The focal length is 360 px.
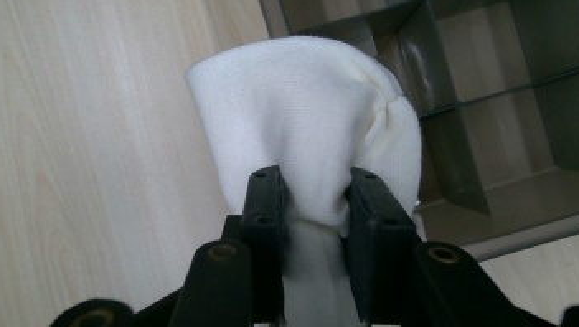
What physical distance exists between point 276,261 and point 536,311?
0.798 ft

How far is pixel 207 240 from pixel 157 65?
119 mm

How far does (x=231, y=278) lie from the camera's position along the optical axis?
0.198 ft

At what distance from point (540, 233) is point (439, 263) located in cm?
12.3

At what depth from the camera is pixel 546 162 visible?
23.6cm

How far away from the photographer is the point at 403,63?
0.234 m

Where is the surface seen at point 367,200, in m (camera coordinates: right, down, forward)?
(0.017, 0.008, 0.082)

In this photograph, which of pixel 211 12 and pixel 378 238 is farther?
pixel 211 12

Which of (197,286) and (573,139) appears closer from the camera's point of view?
(197,286)

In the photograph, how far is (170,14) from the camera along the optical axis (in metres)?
0.233

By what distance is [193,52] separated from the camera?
23.3 centimetres

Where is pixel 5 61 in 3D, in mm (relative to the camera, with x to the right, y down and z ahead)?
(-189, -68, 231)

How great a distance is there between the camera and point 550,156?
236 millimetres

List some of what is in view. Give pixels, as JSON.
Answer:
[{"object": "white rolled cloth", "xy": [307, 119]}]

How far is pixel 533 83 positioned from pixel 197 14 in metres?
0.214

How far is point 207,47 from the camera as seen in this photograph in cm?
23.3

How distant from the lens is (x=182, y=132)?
0.233 meters

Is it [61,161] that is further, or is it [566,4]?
[61,161]
